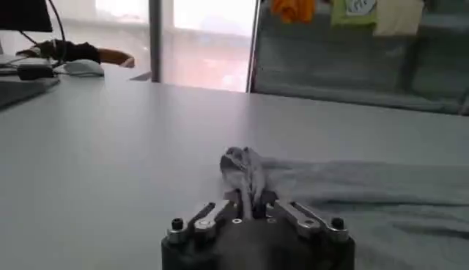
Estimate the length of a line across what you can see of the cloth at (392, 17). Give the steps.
Physical span ≈ 18.9 cm
Opposite edges: (377, 17), (421, 17)
Apparent span = 421 - 377 = 44 px
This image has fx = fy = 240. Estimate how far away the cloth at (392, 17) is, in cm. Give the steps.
Depth = focal length · physical span / apparent span = 240 · 18.9 / 44 = 103.1 cm
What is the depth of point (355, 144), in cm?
38.6
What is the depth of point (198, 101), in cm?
53.4
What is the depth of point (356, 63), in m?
1.466
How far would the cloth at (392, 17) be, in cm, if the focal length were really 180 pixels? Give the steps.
Depth = focal length · physical span / apparent span = 180 · 18.9 / 44 = 77.3 cm
